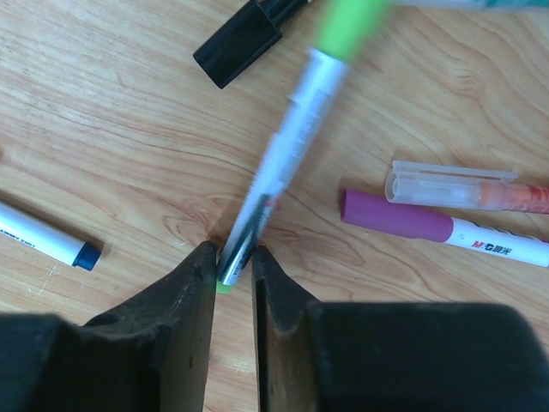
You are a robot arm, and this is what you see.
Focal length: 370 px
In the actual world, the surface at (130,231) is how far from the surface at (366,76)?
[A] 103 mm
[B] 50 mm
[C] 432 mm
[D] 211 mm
[A]
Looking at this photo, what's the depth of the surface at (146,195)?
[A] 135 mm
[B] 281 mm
[A]
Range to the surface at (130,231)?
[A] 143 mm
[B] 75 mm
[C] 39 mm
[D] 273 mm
[A]
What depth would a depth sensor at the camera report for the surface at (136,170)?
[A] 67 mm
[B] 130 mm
[B]
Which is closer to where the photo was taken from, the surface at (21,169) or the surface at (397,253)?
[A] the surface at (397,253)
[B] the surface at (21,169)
[B]
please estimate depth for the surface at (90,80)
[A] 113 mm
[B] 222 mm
[A]
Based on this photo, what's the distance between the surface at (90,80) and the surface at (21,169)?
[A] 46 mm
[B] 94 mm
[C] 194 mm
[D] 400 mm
[A]
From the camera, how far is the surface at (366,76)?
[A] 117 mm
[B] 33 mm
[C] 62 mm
[A]
